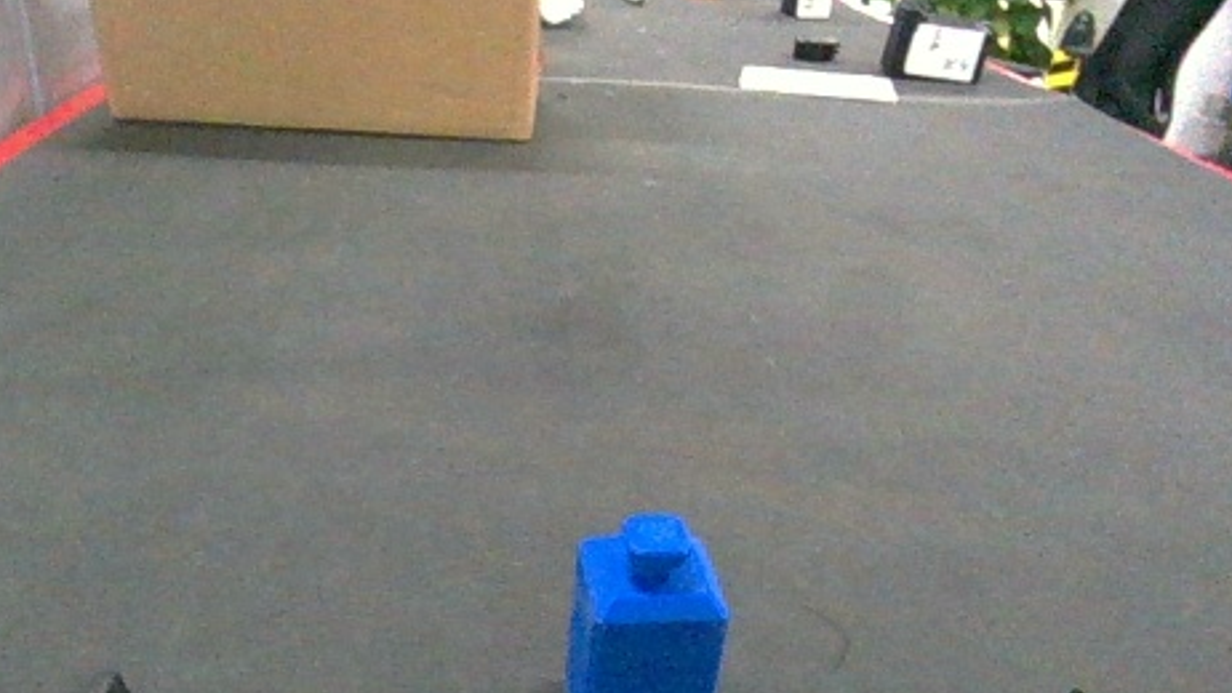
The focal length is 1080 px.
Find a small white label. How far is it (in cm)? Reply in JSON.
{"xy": [942, 51], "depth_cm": 157.9}
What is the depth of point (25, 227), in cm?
86.8
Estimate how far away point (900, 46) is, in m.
1.587
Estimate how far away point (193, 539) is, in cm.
50.4
